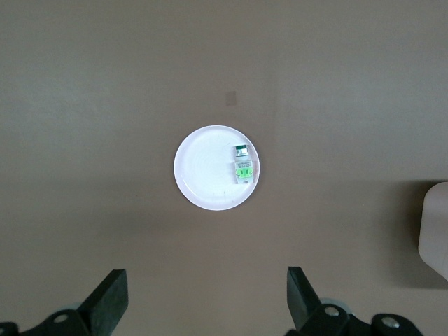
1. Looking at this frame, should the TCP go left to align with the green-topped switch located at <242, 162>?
no
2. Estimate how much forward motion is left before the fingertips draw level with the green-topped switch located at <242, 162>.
Approx. 415 mm.
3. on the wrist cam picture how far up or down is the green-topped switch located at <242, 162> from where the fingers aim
Around 44 mm up, I think.
